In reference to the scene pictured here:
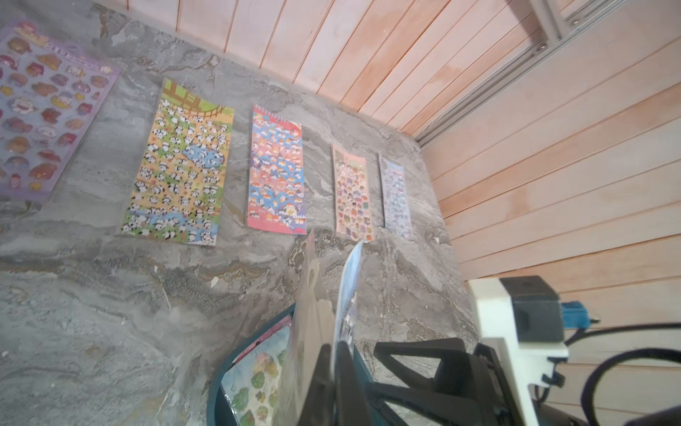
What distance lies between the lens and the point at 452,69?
0.599m

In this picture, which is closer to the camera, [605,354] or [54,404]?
[54,404]

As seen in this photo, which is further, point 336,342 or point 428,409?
point 428,409

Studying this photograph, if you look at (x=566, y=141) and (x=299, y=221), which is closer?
(x=299, y=221)

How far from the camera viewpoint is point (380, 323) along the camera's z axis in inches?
16.53

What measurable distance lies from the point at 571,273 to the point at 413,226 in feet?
1.138

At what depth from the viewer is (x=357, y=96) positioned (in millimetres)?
608

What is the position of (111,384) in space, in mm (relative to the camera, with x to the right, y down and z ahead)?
(-203, 142, 216)

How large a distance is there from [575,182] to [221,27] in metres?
0.775

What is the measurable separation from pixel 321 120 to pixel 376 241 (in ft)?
0.885

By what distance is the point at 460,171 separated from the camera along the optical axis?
709 millimetres

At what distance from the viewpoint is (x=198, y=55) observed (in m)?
0.393

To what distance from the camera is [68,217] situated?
0.779ft

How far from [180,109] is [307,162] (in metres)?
0.207

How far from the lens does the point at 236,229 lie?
33.1cm

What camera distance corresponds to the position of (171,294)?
0.867ft

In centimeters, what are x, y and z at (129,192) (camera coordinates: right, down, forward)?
(-23.5, -2.8, 27.3)
